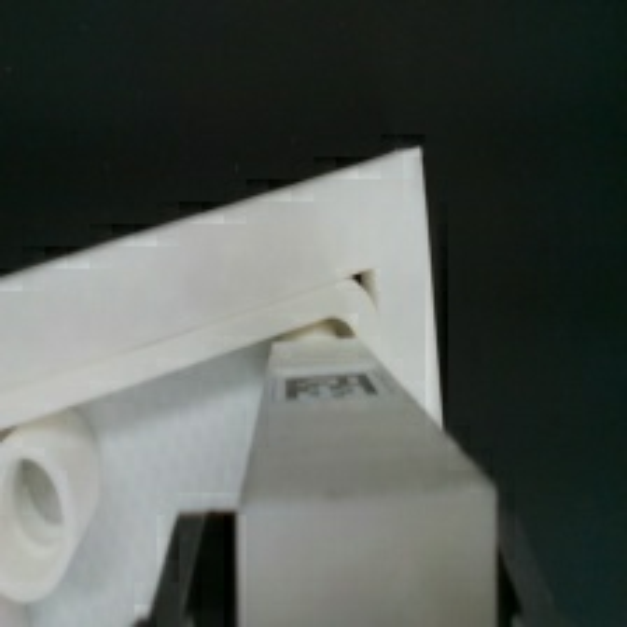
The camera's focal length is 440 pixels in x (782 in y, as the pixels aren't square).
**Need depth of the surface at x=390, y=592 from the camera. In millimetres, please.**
64

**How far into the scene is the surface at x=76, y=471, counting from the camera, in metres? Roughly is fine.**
0.16

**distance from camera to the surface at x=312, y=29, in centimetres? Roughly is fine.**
17

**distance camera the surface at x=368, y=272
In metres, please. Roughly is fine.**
0.16

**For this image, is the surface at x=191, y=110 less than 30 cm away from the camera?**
yes

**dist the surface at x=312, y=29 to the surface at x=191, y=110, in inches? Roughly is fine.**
2

